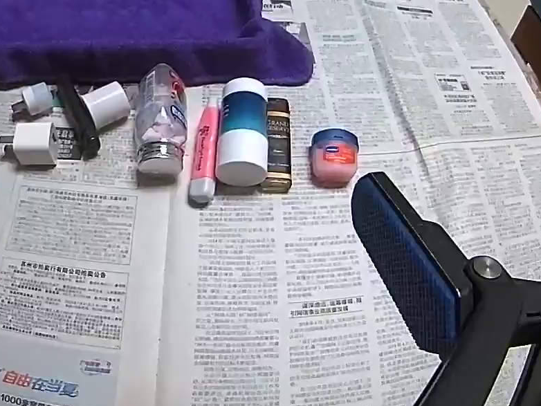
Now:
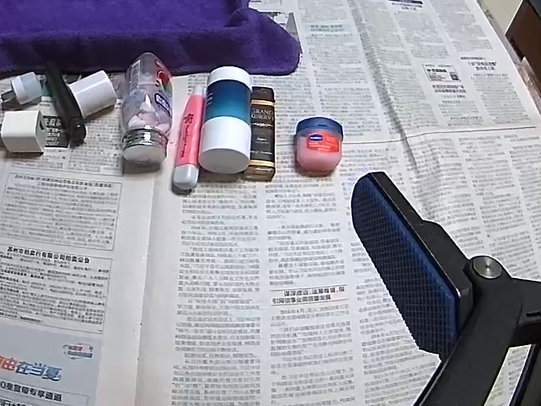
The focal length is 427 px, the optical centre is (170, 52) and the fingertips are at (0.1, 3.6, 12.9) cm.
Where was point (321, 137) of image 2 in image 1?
[337, 148]
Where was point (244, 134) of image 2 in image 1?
[261, 146]
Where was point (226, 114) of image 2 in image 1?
[242, 126]
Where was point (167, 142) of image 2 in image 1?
[182, 154]
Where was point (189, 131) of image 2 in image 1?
[205, 144]
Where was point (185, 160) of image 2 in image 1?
[201, 173]
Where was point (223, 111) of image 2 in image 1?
[239, 123]
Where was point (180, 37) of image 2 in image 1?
[193, 47]
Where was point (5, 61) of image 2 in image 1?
[15, 72]
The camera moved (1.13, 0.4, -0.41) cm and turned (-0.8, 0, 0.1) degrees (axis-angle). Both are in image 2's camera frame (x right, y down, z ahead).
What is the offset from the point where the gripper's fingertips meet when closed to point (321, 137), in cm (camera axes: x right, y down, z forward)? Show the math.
Same point in image 1: (337, 148)
Lens distortion: too large to triangulate
Estimated depth ≈ 28.3 cm
Right of the camera ≈ 10.6 cm
Down from the camera ≈ 6.0 cm
Offset = (right, down, depth) - fingertips = (10.6, 6.0, 28.3) - (0.1, 3.6, 12.9) = (10.5, 2.4, 15.4) cm
Would the fingertips close on that exact spot? no
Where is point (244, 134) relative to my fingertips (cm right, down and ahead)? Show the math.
Same point in image 1: (261, 146)
Lens distortion: too large to triangulate
Estimated depth ≈ 27.8 cm
Right of the camera ≈ 4.9 cm
Down from the camera ≈ 5.5 cm
Offset = (right, down, depth) - fingertips = (4.9, 5.5, 27.8) - (0.1, 3.6, 12.9) = (4.8, 1.9, 14.9) cm
Would the fingertips close on that exact spot? no
